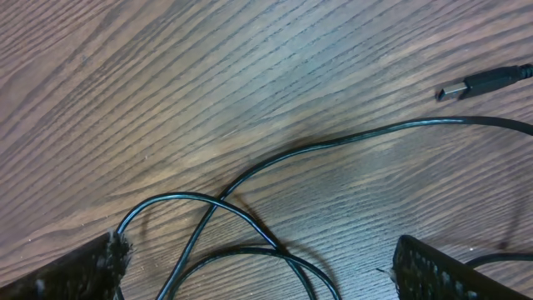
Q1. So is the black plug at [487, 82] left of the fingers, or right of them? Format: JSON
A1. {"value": "right"}

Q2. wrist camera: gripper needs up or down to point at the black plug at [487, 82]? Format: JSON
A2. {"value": "up"}

